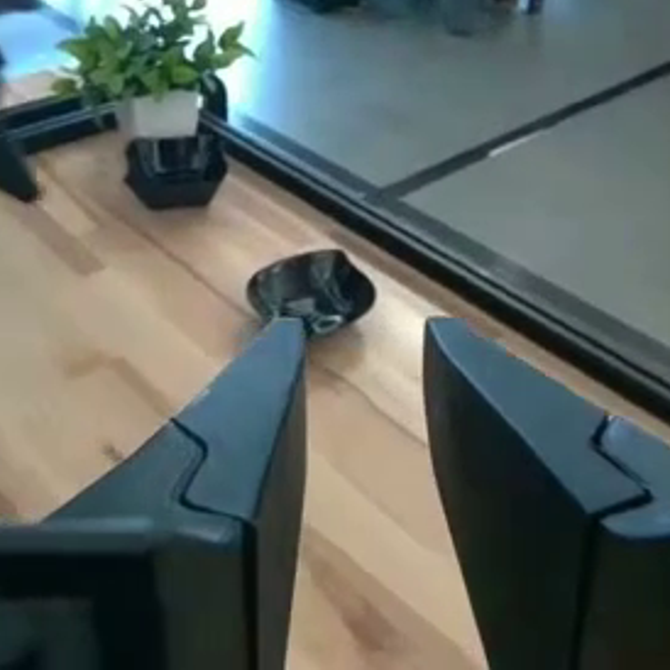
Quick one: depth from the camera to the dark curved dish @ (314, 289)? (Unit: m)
0.573 m
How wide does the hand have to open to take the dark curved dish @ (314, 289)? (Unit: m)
0.074 m
